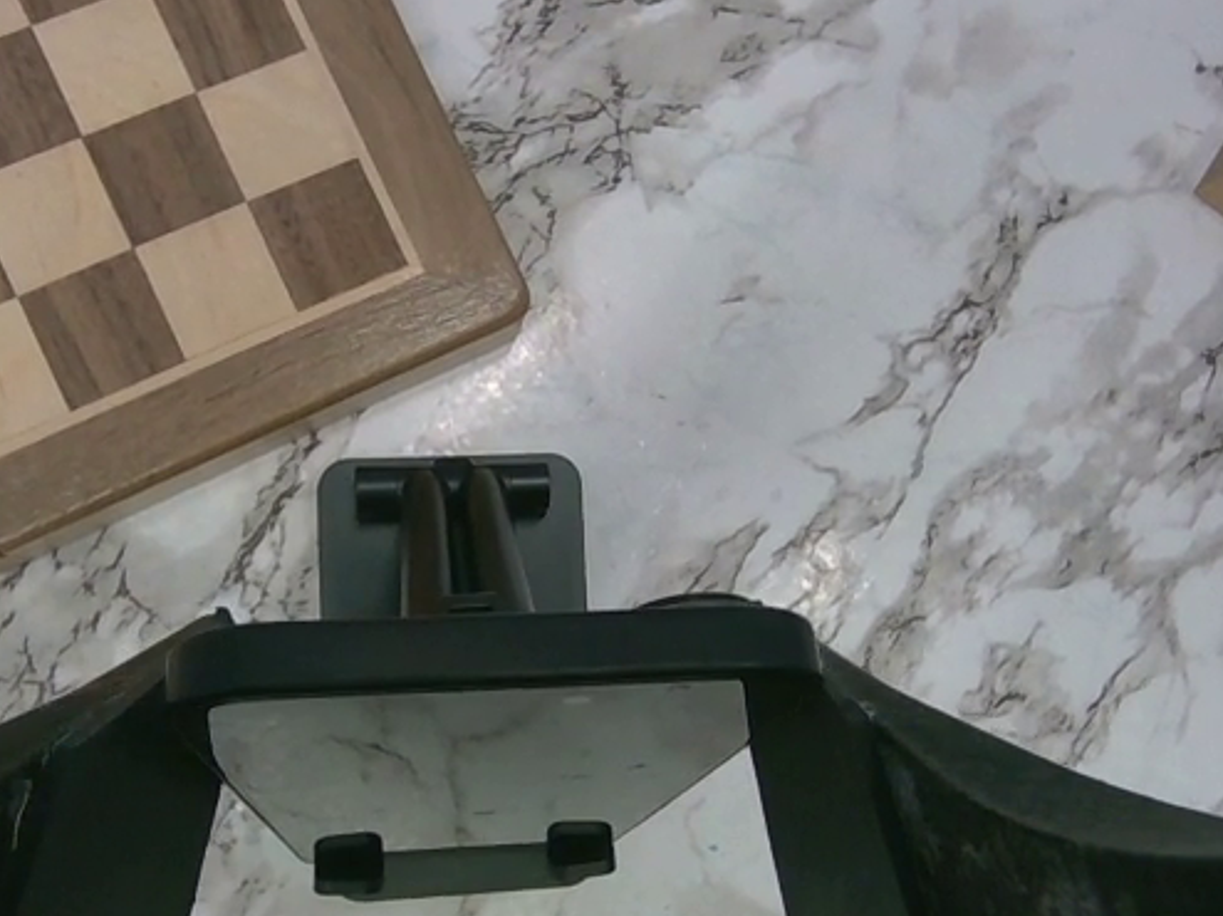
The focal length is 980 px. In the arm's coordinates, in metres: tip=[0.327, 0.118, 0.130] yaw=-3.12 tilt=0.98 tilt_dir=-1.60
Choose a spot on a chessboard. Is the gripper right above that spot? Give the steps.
Chessboard: at (122, 181)
Where the gripper would land: (489, 643)
Offset right in the image: about -0.087 m
Offset up in the image: about 0.112 m
Image right, in the arm's axes = (cos(yaw), sin(yaw)) = (cos(-3.12), sin(-3.12)) = (-1.000, -0.022)
Image up, in the arm's axes = (-sin(yaw), cos(yaw)) = (0.022, -1.000)
Move = offset right * image right + offset up * image up = -0.087 * (-1.000, -0.022) + 0.112 * (0.022, -1.000) = (0.089, -0.110) m
New position = tip + move = (0.327, 0.118) + (0.089, -0.110) = (0.416, 0.008) m
Distance to move = sqrt(0.089^2 + (-0.110)^2) = 0.141 m
Lined up (within 0.02 m)? 0.141 >= 0.02, so no
